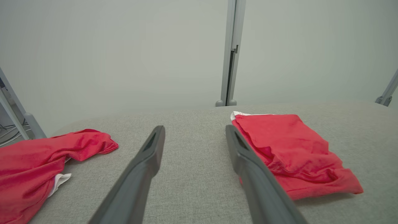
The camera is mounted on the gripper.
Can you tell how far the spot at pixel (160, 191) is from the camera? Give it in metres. ~0.22 m.
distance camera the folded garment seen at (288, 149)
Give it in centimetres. ~22 cm.
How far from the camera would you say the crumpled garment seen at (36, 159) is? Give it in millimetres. ~230 mm.
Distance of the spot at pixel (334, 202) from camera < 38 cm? Yep.
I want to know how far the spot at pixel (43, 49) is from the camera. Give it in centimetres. ~58 cm.
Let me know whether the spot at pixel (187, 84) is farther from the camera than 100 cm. Nope.
